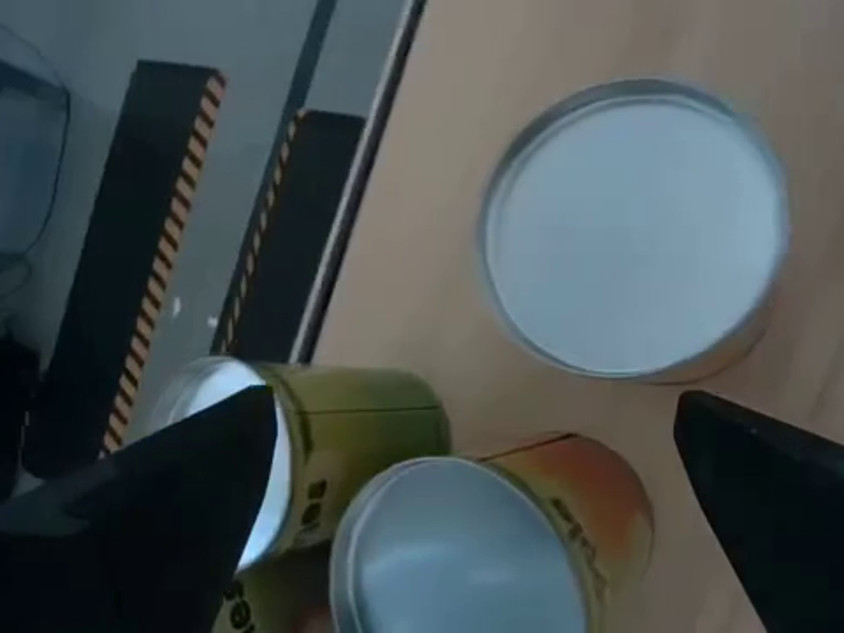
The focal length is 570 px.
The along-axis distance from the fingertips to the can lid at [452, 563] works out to 0.3 in.
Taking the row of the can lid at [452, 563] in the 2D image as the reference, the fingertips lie above it.
